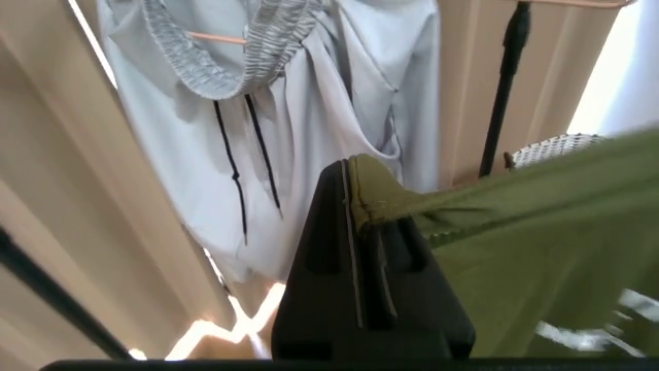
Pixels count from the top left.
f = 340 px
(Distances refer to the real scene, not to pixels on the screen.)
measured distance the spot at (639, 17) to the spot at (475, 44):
0.600 meters.
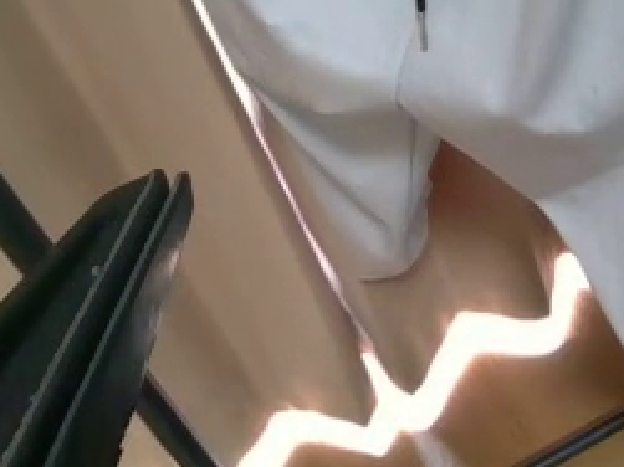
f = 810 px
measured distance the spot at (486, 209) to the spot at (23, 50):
0.480 meters.
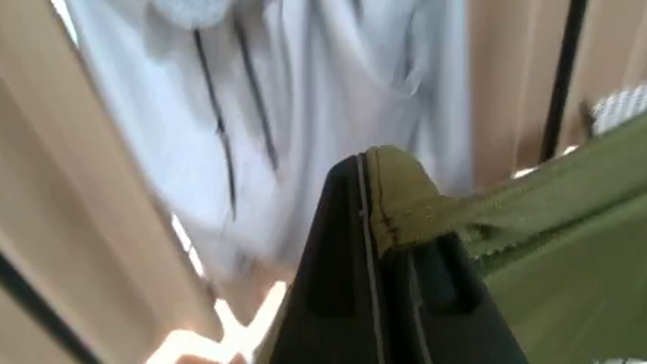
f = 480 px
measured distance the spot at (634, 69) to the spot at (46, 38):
1.157 meters.
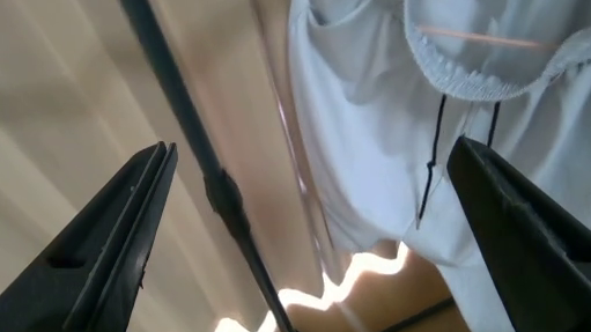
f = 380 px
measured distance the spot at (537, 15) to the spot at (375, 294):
0.955 meters.
